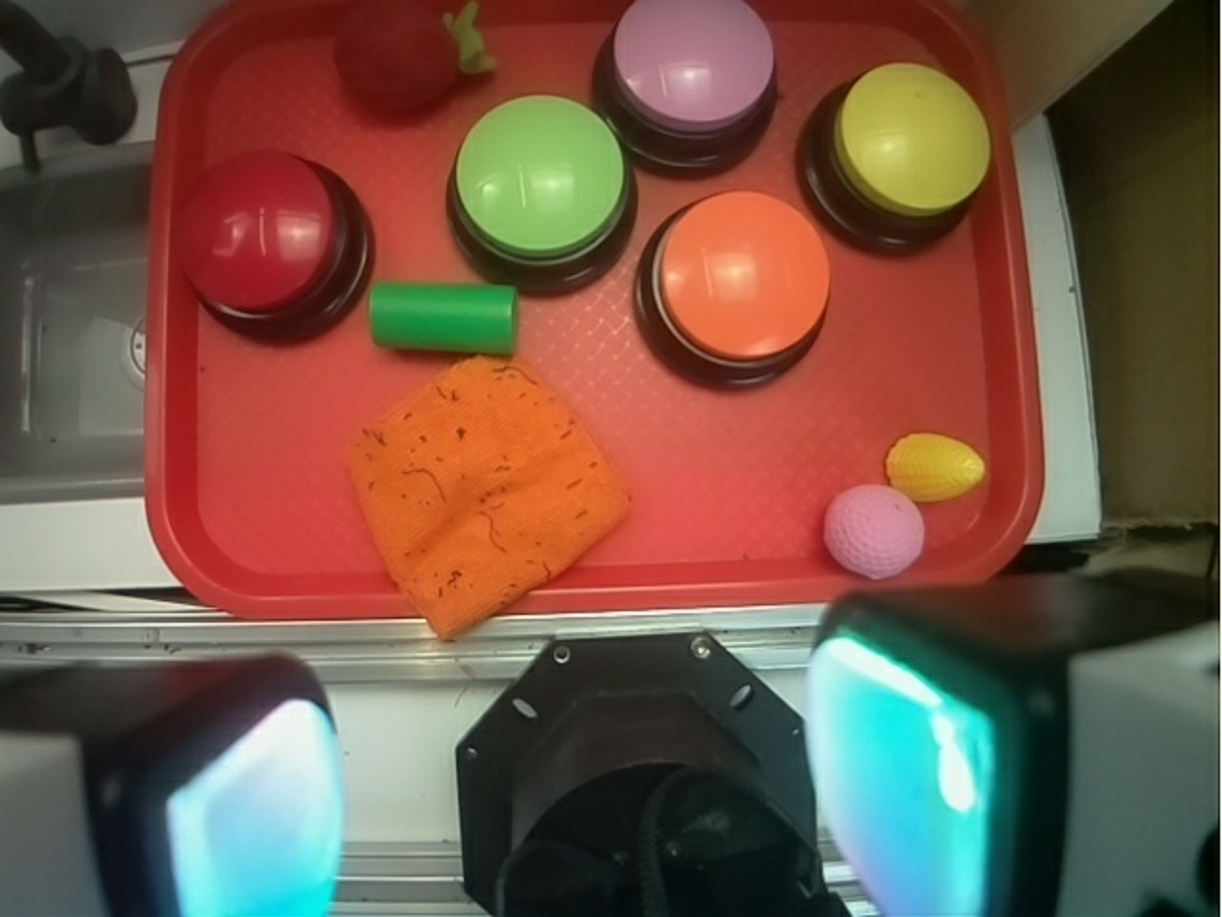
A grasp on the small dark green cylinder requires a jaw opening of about 29 millimetres.
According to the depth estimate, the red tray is 292 millimetres from the camera.
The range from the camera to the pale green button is 260 millimetres.
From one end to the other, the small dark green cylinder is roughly 64 millimetres.
